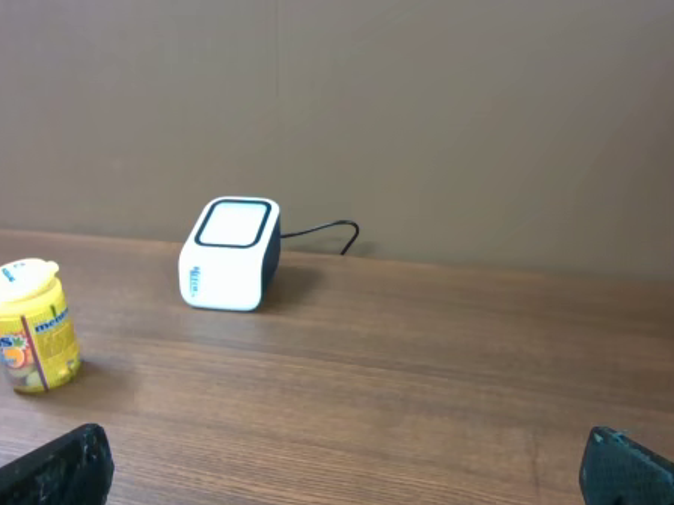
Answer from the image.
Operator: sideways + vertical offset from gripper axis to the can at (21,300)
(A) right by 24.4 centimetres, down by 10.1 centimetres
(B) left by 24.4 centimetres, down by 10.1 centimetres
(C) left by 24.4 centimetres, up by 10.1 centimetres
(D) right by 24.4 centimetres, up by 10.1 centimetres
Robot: B
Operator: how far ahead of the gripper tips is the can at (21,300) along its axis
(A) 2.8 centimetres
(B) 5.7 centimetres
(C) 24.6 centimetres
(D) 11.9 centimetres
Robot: C
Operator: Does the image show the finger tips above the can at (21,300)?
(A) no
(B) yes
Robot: A
